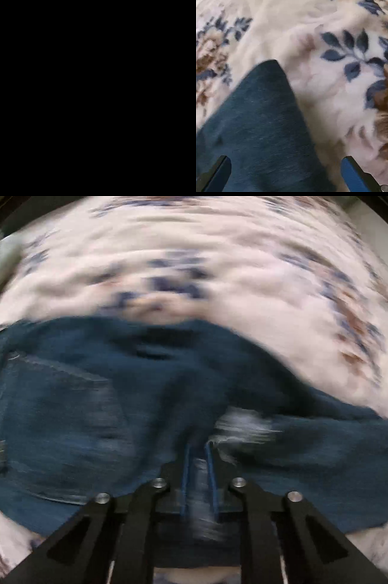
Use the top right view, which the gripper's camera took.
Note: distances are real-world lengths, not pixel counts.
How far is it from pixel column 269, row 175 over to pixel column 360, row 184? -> Just about 3.9 inches.
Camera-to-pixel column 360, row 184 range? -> It's 2.8 inches away.
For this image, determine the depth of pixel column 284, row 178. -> It's roughly 5.2 inches from the lens.
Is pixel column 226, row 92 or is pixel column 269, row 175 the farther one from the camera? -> Pixel column 226, row 92 sits farther back.
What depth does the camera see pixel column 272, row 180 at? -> Roughly 5.3 inches.
